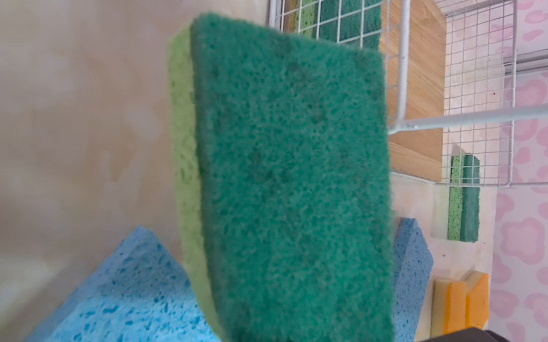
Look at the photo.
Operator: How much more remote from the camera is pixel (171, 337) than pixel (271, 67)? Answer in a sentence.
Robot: It's 0.057 metres deeper.
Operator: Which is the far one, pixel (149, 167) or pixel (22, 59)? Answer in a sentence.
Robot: That would be pixel (149, 167).
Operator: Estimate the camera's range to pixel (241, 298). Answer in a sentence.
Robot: That's 0.079 metres.
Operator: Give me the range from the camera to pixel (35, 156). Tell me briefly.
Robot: About 0.117 metres from the camera.
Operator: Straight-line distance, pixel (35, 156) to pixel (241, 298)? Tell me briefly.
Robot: About 0.092 metres apart.
